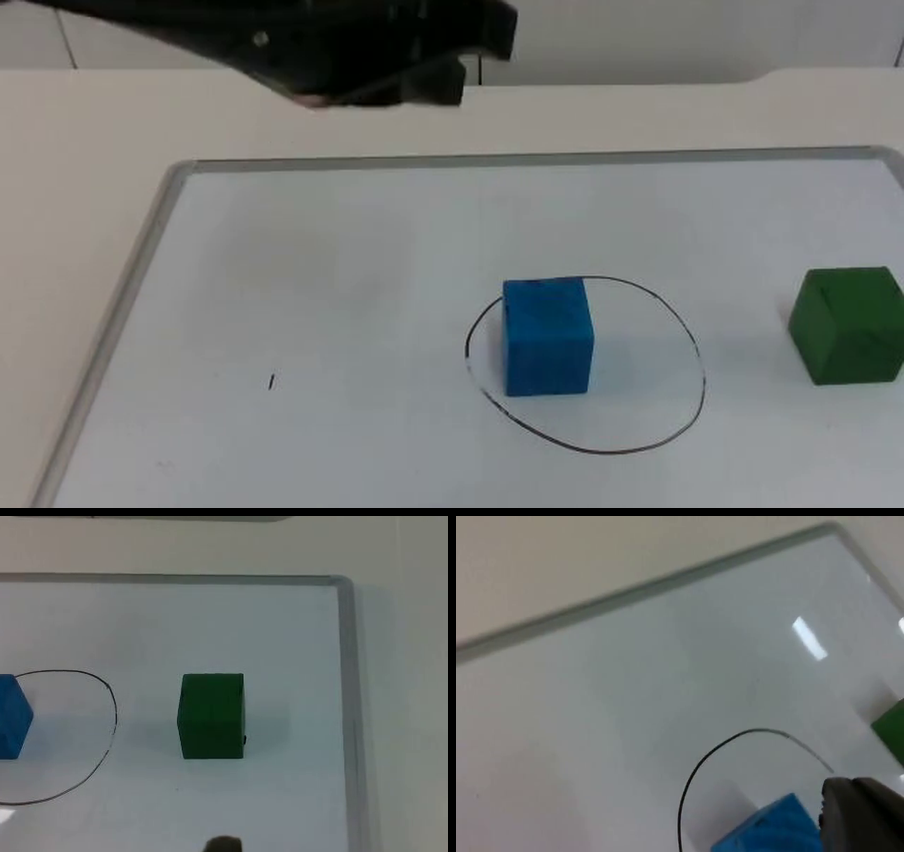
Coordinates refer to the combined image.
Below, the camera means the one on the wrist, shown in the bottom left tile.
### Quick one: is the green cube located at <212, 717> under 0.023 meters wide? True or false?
false

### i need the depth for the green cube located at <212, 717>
43.8 centimeters

